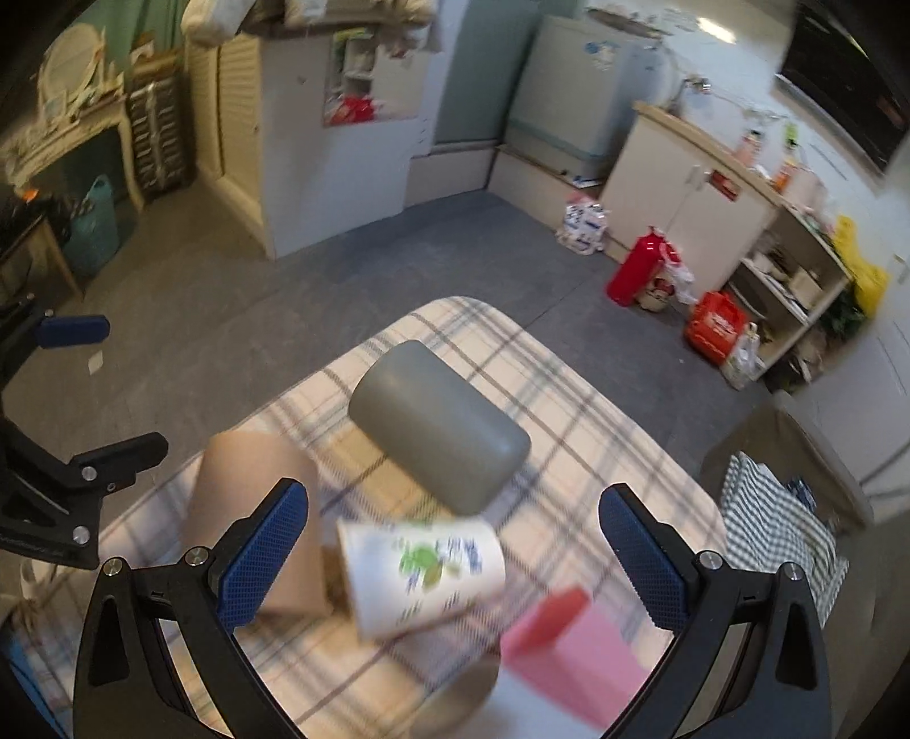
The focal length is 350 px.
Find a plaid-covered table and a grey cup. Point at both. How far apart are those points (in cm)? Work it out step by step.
Plaid-covered table: at (598, 421), depth ≈ 29.8 cm
Grey cup: at (438, 424), depth ≈ 19.3 cm
Offset across the image ≈ 13.9 cm
Depth offset = 29.8 − 19.3 = 10.5 cm
Distance = √(offset across the image² + depth offset²) = √(13.9² + 10.5²) = 17.4 cm
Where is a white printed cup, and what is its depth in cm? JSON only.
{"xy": [421, 574], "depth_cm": 14.7}
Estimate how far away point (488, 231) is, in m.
1.45
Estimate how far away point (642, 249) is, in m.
1.15
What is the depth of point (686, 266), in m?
1.30
